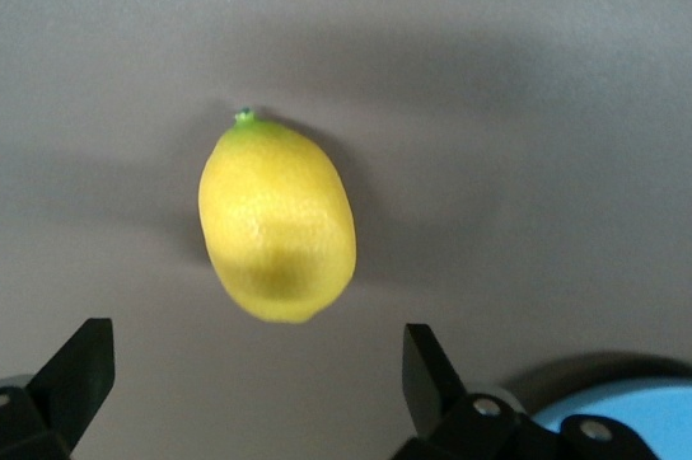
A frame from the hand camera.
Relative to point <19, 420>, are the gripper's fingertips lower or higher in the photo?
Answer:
higher
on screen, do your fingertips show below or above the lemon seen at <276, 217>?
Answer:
below
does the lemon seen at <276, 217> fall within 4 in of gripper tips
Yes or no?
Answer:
yes
